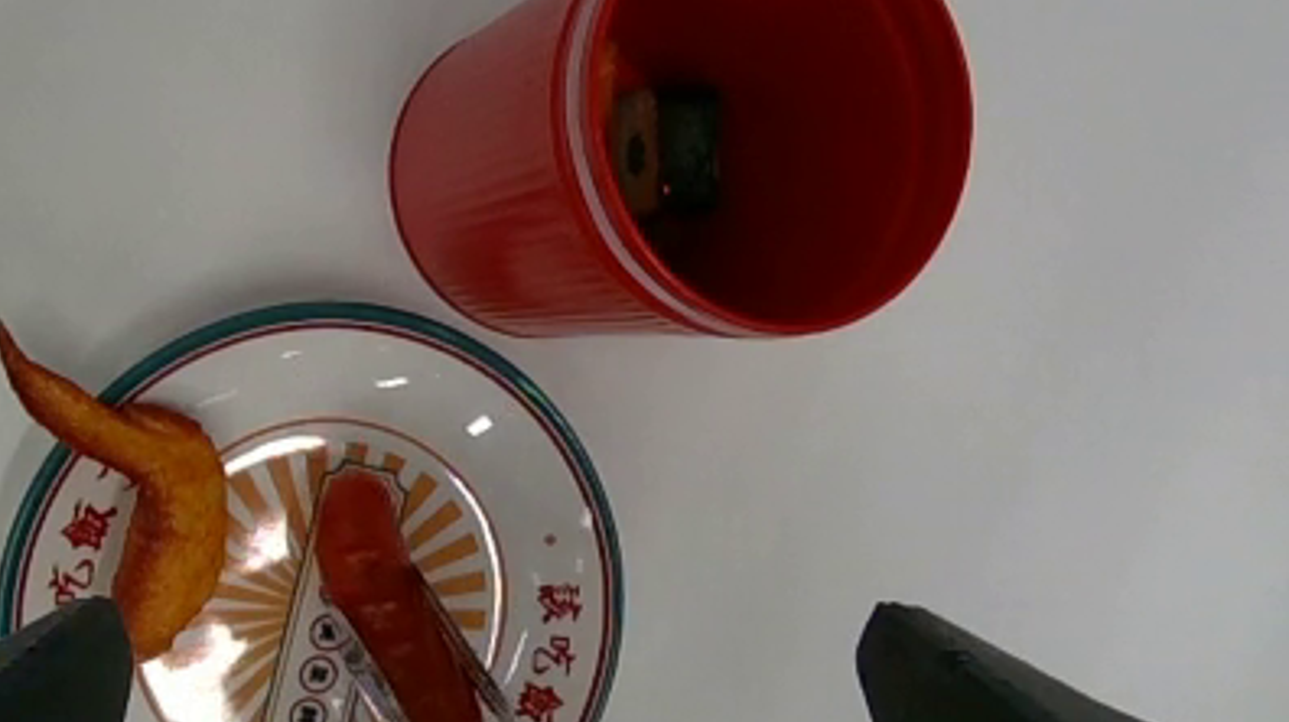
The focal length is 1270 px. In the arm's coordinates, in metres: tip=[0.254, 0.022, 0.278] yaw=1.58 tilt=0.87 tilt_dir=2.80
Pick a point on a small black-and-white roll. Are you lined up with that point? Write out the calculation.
Small black-and-white roll: pixel (678, 141)
Where the gripper would land if lowered straight down: (196, 478)
Gap right in the image ≈ 0.147 m
Gap up in the image ≈ 0.107 m
Image right, in the arm's axes = (cos(yaw), sin(yaw)) = (cos(1.58), sin(1.58)) = (-0.009, 1.000)
Image up, in the arm's axes = (-sin(yaw), cos(yaw)) = (-1.000, -0.009)
Move = gap right × image right + gap up × image up = 0.147 × (-0.009, 1.000) + 0.107 × (-1.000, -0.009) = (-0.108, 0.146) m
Goal = tip + move = (0.254, 0.022) + (-0.108, 0.146) = (0.146, 0.168) m
Distance to move = √((-0.108)² + 0.146²) = 0.182 m
Lined up (within 0.02 m)? 0.182 ≥ 0.02, so no
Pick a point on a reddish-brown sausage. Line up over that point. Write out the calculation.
Reddish-brown sausage: pixel (388, 609)
Where the gripper would land if lowered straight down: (196, 478)
Gap right in the image ≈ 0.058 m
Gap up in the image ≈ -0.043 m
Image right, in the arm's axes = (cos(yaw), sin(yaw)) = (cos(1.58), sin(1.58)) = (-0.009, 1.000)
Image up, in the arm's axes = (-sin(yaw), cos(yaw)) = (-1.000, -0.009)
Move = gap right × image right + gap up × image up = 0.058 × (-0.009, 1.000) + (-0.043) × (-1.000, -0.009) = (0.042, 0.058) m
Goal = tip + move = (0.254, 0.022) + (0.042, 0.058) = (0.296, 0.080) m
Distance to move = √(0.042² + 0.058²) = 0.072 m
Lined up before moving (within 0.02 m)? 0.072 ≥ 0.02, so no
